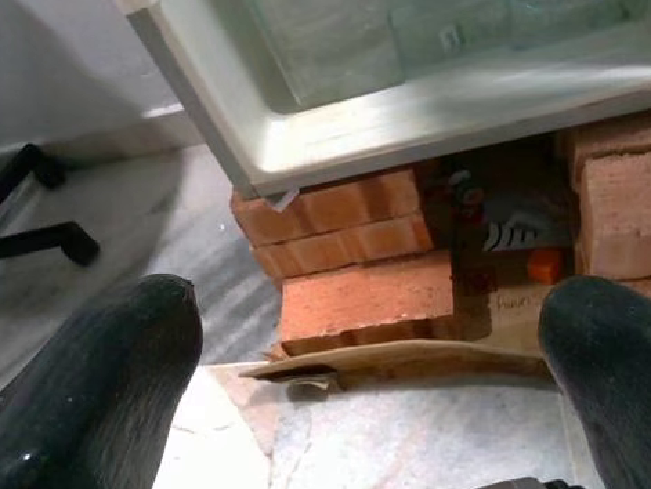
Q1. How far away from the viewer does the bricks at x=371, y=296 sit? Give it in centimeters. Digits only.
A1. 64.6

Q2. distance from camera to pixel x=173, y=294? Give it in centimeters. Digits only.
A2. 9.1

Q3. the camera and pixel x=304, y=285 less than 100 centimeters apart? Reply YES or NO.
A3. YES.

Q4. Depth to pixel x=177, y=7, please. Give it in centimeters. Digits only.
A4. 45.7

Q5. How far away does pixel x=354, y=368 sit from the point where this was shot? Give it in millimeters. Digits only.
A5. 644

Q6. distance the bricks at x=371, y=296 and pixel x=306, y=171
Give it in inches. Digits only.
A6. 6.9

